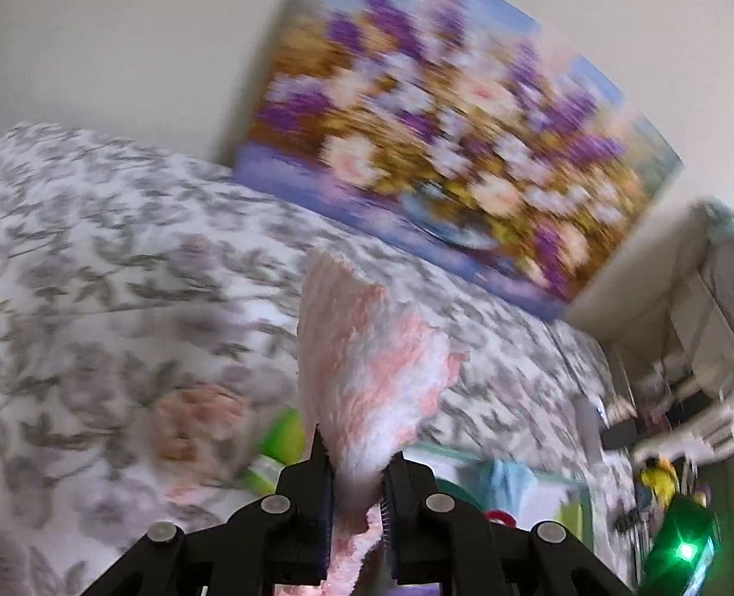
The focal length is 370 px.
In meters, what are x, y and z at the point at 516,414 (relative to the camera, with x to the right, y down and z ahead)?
(0.196, 0.147, 0.432)

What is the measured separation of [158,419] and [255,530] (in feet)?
0.712

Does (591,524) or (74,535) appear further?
(591,524)

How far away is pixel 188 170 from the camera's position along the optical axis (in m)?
0.467

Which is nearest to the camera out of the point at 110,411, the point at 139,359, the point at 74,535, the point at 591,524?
the point at 74,535

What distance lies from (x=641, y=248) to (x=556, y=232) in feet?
0.790

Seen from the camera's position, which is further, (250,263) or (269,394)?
(250,263)

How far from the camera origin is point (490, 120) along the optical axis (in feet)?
1.384

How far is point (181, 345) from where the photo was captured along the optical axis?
304 mm

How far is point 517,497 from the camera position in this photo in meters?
0.299

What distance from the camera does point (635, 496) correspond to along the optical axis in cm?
44.1

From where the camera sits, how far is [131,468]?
0.711 feet

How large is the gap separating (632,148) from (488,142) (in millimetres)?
237

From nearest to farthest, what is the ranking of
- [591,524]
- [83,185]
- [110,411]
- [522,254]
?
[110,411] < [591,524] < [83,185] < [522,254]

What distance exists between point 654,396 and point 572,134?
0.781 metres

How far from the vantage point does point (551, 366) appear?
21.04 inches

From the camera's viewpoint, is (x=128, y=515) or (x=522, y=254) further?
(x=522, y=254)

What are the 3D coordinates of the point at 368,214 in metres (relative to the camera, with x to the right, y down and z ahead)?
(0.003, -0.120, 0.516)

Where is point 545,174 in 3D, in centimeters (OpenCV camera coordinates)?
(25.2, -18.1, 45.6)

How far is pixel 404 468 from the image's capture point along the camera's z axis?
0.091m

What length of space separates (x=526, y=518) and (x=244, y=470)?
1.021ft

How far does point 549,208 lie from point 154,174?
567mm

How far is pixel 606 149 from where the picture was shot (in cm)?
41.8
